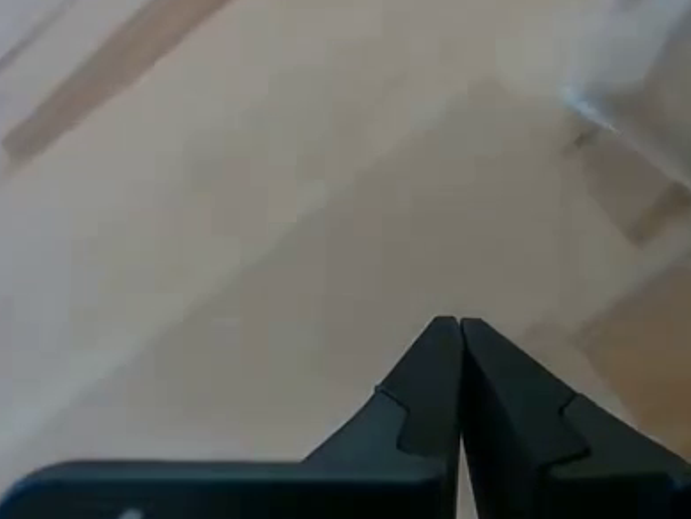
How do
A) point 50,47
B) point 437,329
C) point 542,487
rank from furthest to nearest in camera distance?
point 50,47 > point 437,329 > point 542,487

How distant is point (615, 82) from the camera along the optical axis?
104 millimetres

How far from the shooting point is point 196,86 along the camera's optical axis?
0.115 m

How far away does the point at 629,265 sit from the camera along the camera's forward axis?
105 millimetres

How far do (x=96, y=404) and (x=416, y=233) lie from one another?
0.233 ft

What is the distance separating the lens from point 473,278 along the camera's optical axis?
0.109 meters

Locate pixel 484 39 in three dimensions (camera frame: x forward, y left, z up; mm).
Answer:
(107, -27, 42)

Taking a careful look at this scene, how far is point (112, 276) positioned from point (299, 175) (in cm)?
4.2

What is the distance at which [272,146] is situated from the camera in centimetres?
11.3

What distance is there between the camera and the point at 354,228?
112 millimetres

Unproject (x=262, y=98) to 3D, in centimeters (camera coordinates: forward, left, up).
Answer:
(11.3, 1.6, 3.1)

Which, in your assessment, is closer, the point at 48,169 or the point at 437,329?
the point at 437,329

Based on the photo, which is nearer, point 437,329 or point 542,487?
point 542,487

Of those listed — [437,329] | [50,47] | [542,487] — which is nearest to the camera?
[542,487]

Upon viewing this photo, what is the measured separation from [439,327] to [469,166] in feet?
0.105

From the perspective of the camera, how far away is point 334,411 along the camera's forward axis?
11.4cm

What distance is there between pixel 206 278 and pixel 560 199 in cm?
7.0

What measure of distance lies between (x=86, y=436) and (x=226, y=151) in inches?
2.46

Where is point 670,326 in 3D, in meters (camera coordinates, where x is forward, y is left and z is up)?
(0.105, -0.063, -0.013)

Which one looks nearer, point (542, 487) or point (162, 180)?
point (542, 487)

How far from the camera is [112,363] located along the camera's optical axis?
11.9 centimetres

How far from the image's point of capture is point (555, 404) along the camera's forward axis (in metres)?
0.069

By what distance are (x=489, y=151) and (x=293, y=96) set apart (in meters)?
0.039
